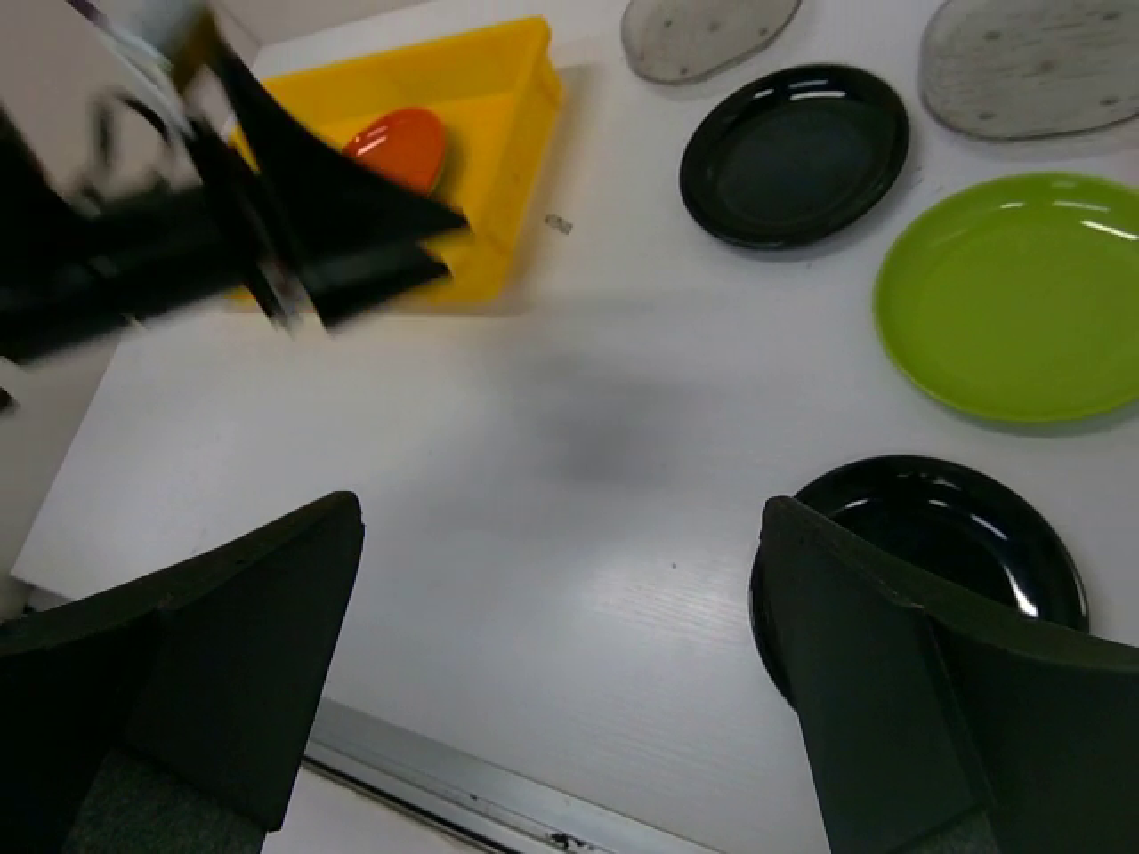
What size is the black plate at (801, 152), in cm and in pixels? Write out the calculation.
Actual size ~ 14.8 cm
Opposite edges: (689, 209), (901, 103)
Apparent size = sqrt((901 - 689)**2 + (209 - 103)**2) = 237 px
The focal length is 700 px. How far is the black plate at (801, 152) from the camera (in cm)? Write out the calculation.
Distance = focal length * actual size / apparent size = 700 * 14.8 / 237 = 43.7 cm
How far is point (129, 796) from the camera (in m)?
0.08
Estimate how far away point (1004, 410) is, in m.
0.36
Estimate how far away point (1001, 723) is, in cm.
6.3
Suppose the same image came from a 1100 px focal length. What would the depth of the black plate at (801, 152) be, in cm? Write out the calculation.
Distance = focal length * actual size / apparent size = 1100 * 14.8 / 237 = 68.7 cm
